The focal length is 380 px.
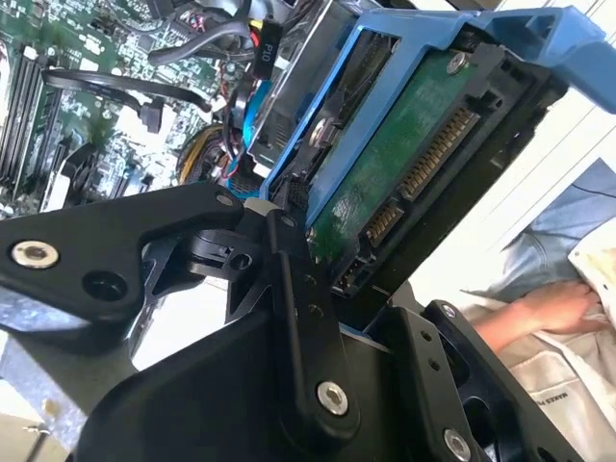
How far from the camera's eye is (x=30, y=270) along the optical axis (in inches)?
2.36

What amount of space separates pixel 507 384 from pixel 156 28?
36.0cm

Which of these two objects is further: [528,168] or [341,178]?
[528,168]

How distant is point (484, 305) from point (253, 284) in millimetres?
770

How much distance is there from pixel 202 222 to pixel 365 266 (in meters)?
0.045

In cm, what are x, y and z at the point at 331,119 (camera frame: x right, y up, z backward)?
(1.0, 4.5, -15.5)

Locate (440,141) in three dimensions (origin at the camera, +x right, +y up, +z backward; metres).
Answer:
(0.032, 0.021, -0.092)

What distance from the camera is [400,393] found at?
8.2 centimetres

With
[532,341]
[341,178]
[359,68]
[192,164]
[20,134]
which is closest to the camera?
[341,178]

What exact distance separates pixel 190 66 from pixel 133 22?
0.056 m

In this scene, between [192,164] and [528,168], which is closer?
[192,164]

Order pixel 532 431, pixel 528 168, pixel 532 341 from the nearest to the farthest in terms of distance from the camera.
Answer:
pixel 532 431
pixel 528 168
pixel 532 341

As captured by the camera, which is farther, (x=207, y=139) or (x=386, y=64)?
(x=207, y=139)

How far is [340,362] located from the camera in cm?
7.2

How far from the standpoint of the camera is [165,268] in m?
0.098

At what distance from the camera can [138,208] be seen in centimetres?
8.5

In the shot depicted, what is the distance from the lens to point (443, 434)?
6.9cm

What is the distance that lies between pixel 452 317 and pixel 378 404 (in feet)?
0.159

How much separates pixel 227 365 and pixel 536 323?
76.6 centimetres

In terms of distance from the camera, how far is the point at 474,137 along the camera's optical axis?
0.085 m

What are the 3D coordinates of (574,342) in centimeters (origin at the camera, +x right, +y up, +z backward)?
(47.9, -20.1, -67.6)

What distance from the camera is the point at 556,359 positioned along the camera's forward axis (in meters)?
0.634

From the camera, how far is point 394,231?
0.099 metres
